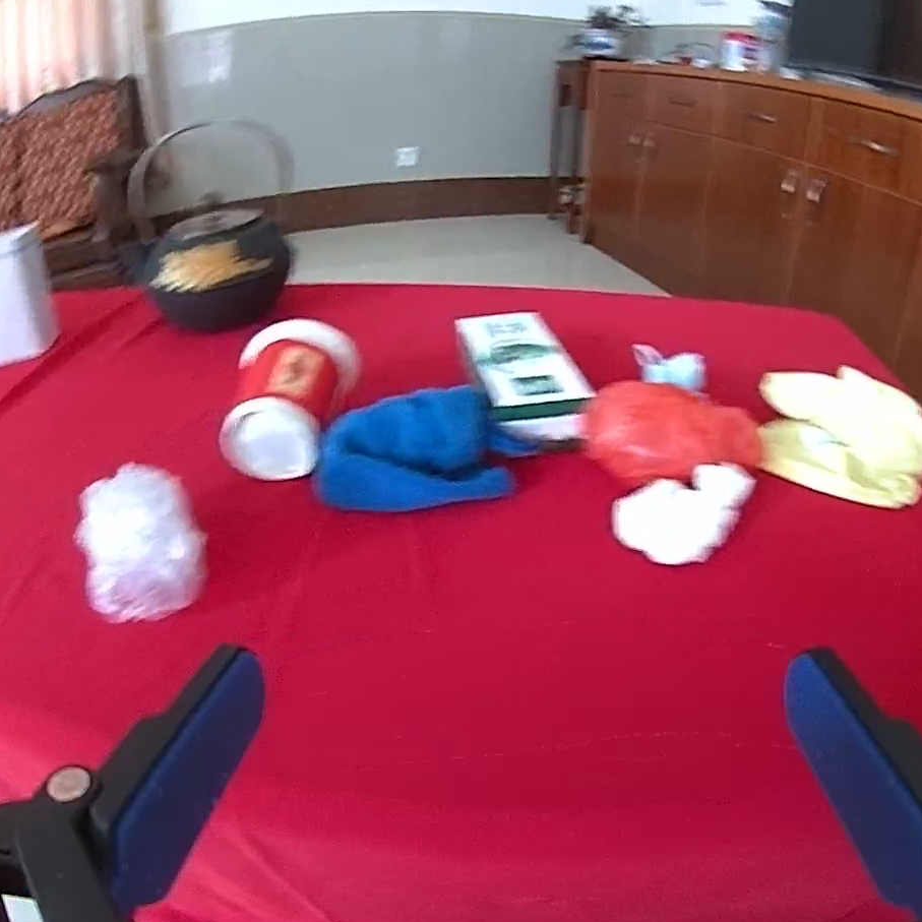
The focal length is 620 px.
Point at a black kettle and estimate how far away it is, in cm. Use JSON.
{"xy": [216, 268], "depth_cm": 45.8}
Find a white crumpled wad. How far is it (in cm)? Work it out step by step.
Location: (678, 516)
Endpoints: (676, 481), (701, 562)
Size in the image = √((701 − 676)² + (562 − 481)²) = 85 px
Actual size ≈ 4.1 cm
Depth = focal length × actual size ÷ size in the image = 620 × 4.1 ÷ 85 = 29.9 cm
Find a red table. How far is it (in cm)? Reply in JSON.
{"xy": [536, 695], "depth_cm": 23.2}
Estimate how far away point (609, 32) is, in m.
2.121
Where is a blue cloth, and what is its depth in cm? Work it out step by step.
Location: (414, 447)
Endpoints: (315, 466), (509, 437)
Size in the image = √((509 − 315)² + (466 − 437)²) = 196 px
Actual size ≈ 10.5 cm
Depth = focal length × actual size ÷ size in the image = 620 × 10.5 ÷ 196 = 33.2 cm
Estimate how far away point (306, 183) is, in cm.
236.4
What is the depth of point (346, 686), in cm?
23.1
